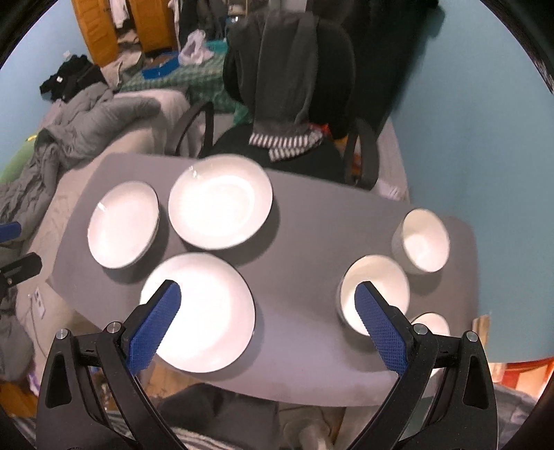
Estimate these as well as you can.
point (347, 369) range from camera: 9.9in
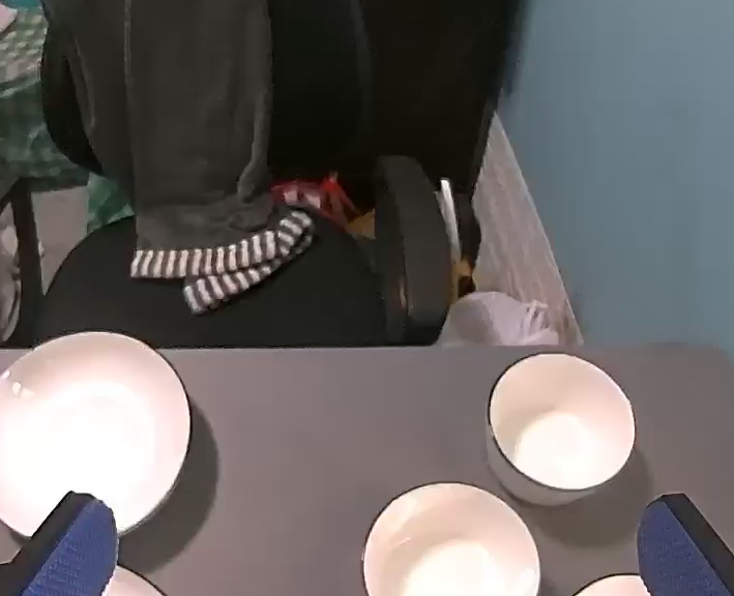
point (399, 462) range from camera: 17.9in
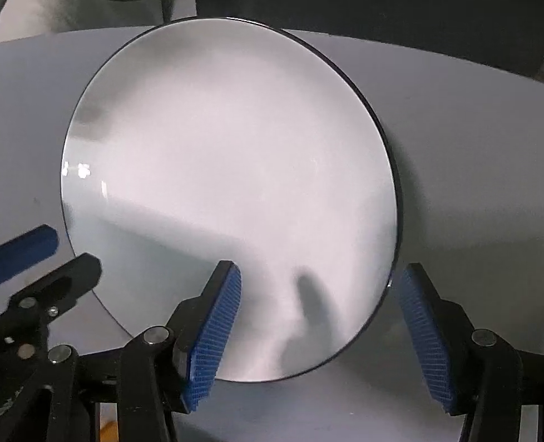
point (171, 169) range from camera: 6.4in
